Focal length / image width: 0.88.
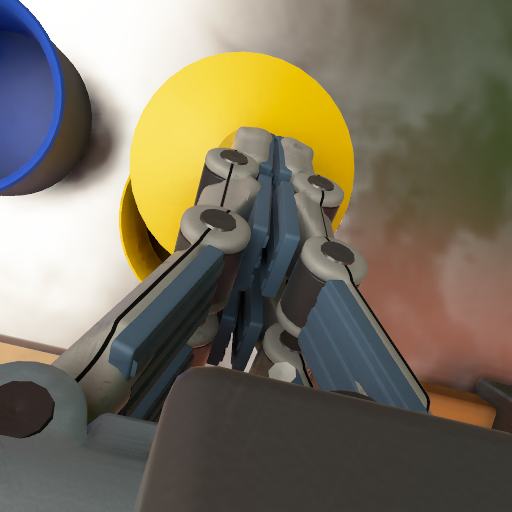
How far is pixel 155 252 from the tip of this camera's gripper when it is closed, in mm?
129

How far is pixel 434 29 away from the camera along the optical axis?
0.887 feet

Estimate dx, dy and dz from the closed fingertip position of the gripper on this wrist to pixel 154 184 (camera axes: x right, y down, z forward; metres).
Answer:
(-0.042, -0.018, 0.040)

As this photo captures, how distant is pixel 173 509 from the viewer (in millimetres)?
25

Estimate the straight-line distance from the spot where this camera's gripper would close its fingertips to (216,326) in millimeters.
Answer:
49

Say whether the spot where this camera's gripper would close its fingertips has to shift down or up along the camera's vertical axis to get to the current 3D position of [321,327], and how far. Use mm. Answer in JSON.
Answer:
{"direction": "down", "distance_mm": 26}

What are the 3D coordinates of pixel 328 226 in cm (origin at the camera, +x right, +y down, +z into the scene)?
(1.9, -0.8, 11.7)

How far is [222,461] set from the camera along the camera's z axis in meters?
0.028

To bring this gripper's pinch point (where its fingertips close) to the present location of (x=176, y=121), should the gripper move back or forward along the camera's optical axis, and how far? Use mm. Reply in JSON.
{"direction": "forward", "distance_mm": 36}

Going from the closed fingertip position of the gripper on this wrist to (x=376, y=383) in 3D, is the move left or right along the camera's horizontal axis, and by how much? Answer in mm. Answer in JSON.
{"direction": "right", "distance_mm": 20}

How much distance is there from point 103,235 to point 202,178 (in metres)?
0.158

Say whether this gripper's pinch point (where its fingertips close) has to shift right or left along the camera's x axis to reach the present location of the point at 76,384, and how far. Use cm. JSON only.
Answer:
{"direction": "left", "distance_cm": 2.1}

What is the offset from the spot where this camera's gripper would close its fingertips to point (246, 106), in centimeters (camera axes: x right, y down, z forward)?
(-0.3, -4.8, 3.4)

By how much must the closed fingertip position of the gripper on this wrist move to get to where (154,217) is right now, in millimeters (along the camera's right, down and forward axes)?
(-43, -4, 44)

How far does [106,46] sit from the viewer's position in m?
0.250

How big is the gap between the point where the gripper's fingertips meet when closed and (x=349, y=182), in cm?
7.1

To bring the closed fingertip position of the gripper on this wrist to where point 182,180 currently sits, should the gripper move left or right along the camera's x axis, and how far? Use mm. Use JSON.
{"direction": "left", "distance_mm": 29}

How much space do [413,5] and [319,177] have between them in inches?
7.94

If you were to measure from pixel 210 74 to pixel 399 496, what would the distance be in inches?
7.26

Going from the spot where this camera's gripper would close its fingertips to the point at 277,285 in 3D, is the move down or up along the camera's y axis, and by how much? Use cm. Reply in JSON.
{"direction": "down", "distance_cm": 1.9}
